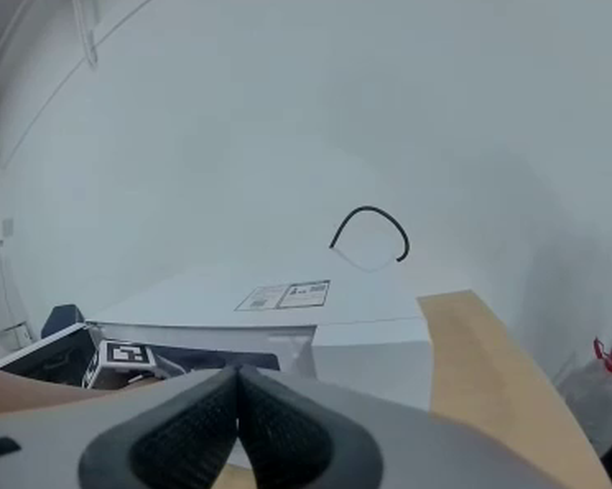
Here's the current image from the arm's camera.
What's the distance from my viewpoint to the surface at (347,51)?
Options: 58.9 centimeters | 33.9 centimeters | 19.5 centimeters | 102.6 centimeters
58.9 centimeters
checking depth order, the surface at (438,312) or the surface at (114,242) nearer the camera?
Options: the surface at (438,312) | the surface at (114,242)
the surface at (438,312)
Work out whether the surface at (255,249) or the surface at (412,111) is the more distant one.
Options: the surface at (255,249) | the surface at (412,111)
the surface at (255,249)
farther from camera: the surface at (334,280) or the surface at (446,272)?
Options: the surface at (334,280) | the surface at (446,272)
the surface at (446,272)
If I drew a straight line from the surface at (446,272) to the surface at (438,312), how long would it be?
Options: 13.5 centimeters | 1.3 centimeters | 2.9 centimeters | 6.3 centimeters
13.5 centimeters
